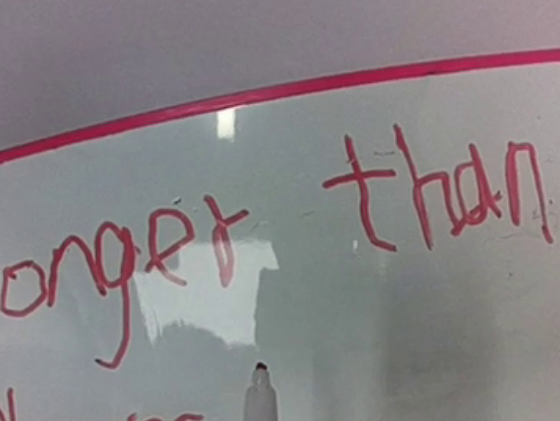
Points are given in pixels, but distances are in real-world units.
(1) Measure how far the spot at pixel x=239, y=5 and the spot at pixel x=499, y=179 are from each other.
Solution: 40.3 centimeters.
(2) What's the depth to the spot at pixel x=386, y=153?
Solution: 21.5 centimeters.
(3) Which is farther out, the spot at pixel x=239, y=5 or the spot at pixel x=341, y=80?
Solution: The spot at pixel x=239, y=5.
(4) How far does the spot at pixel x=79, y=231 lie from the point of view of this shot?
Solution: 22.3 centimeters.
